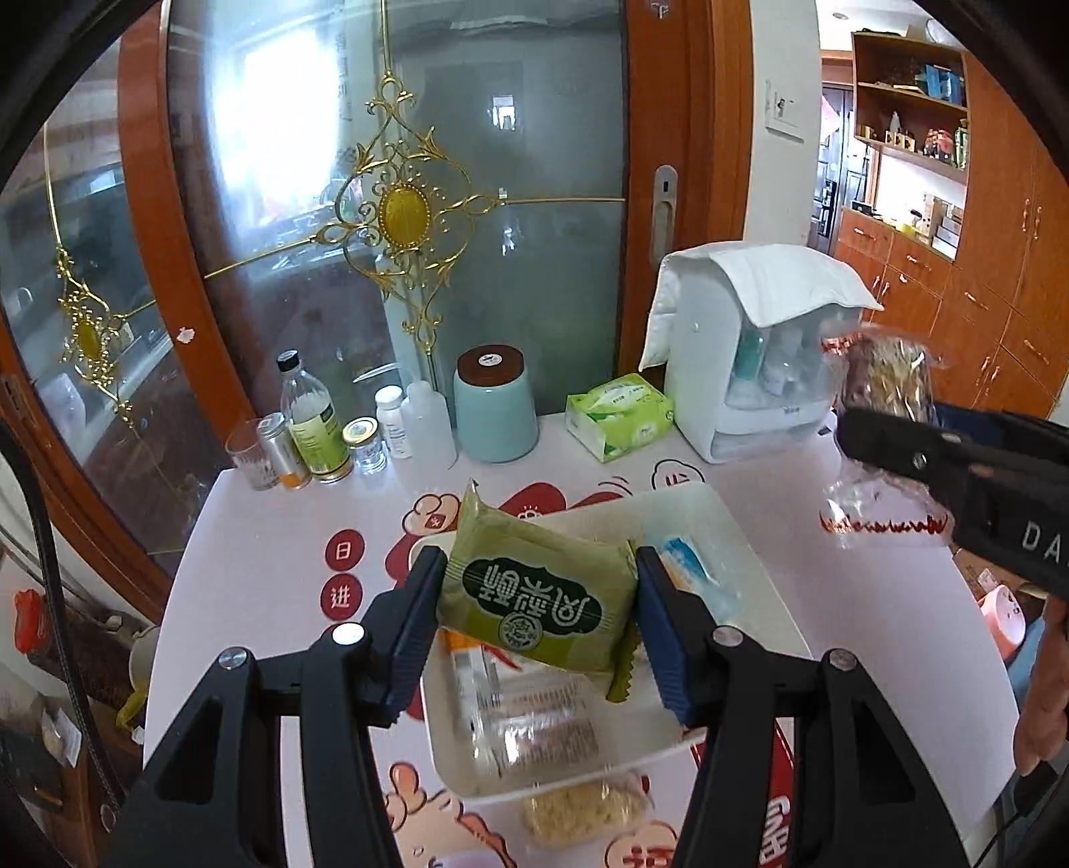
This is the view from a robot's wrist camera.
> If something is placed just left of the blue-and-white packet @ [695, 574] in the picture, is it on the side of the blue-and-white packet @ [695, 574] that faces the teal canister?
yes
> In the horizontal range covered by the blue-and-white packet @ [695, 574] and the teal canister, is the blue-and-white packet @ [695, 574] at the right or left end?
right
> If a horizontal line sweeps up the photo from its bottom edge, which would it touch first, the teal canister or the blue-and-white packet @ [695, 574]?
the blue-and-white packet
